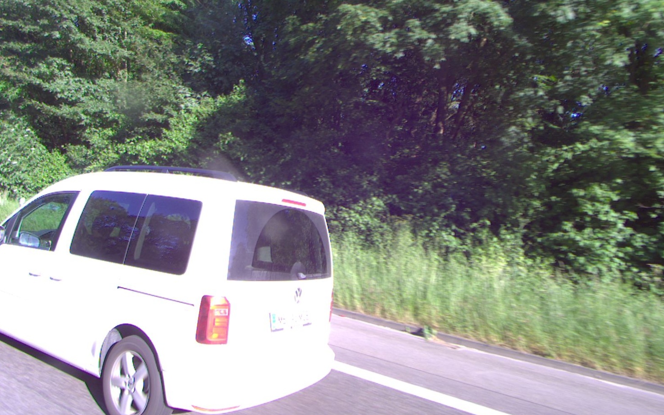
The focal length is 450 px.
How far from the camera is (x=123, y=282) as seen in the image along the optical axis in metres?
3.14

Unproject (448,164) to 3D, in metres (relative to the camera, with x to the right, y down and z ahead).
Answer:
(3.16, -1.10, 12.28)

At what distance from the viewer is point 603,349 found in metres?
6.59

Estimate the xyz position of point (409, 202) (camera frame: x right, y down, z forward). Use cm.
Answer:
(213, -13, 1240)

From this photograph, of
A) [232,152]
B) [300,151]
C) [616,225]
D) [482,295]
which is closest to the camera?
[482,295]

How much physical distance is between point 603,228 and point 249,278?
10.9 meters

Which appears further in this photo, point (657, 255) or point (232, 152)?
point (232, 152)

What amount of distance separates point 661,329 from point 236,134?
1282cm

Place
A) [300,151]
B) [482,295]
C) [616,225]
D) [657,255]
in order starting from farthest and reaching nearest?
[300,151] > [616,225] > [657,255] > [482,295]

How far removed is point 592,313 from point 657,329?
0.85 m

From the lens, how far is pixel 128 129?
1970 cm

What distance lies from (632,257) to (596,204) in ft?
4.19

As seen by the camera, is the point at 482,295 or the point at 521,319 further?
the point at 482,295

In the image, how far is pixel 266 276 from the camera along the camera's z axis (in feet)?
8.43

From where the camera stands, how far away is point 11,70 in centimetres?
2004

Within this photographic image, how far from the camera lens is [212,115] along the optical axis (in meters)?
16.9

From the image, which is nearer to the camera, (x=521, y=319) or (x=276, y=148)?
(x=521, y=319)

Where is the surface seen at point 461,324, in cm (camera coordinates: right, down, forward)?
(223, 195, 765)

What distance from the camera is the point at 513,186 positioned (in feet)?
35.9

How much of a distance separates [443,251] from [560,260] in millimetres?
2800

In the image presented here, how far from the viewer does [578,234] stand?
9866 millimetres

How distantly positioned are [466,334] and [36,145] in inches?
891

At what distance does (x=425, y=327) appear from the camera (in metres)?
7.80
